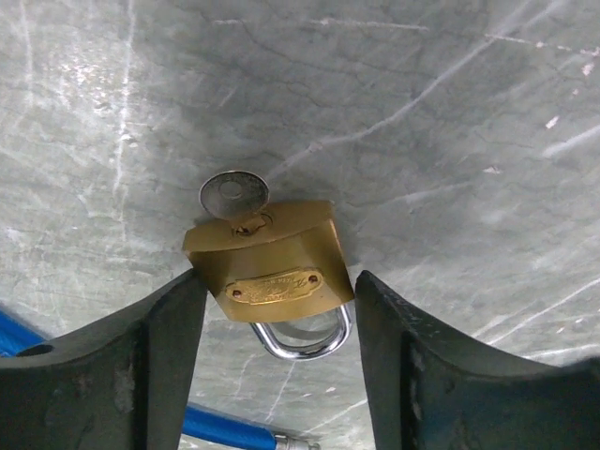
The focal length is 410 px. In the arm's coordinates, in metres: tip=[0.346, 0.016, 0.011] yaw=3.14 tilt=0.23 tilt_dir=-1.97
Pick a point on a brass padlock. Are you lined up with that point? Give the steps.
Brass padlock: pixel (265, 257)
Where the gripper would land: (279, 275)
Gap right in the image ≈ -0.004 m
Gap up in the image ≈ 0.020 m
Image right, in the arm's axes = (cos(yaw), sin(yaw)) = (cos(3.14), sin(3.14)) = (-1.000, 0.002)
Image up, in the arm's axes = (-sin(yaw), cos(yaw)) = (-0.002, -1.000)
Move = gap right × image right + gap up × image up = -0.004 × (-1.000, 0.002) + 0.020 × (-0.002, -1.000) = (0.004, -0.020) m
Goal = tip + move = (0.346, 0.016) + (0.004, -0.020) = (0.350, -0.004) m
Length of the move = √(0.004² + (-0.020)²) = 0.02040 m
Lined up (within 0.02 m)? 0.02040 ≥ 0.02, so no
